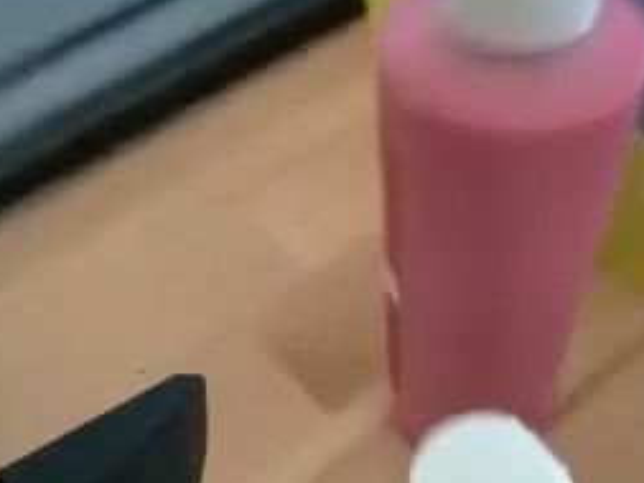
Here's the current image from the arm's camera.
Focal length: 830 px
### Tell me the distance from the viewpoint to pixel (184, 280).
29 cm

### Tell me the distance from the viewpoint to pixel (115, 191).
32 cm

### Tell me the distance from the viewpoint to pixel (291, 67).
36 cm

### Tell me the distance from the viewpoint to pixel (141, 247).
30 cm

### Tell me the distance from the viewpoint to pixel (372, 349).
27 cm

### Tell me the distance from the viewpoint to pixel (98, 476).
7 cm

